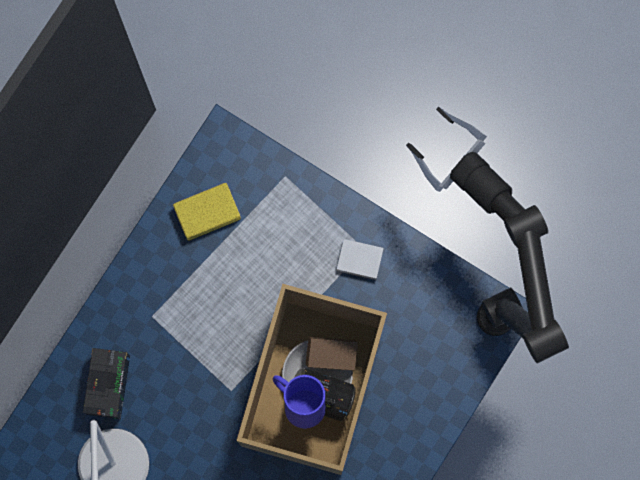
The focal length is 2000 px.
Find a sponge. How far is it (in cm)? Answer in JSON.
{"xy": [207, 211], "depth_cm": 387.9}
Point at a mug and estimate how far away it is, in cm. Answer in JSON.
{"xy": [302, 400], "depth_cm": 371.8}
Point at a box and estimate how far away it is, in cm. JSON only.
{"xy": [331, 353], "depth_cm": 379.7}
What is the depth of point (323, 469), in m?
3.819
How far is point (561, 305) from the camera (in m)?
4.507
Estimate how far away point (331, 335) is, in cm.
387.9
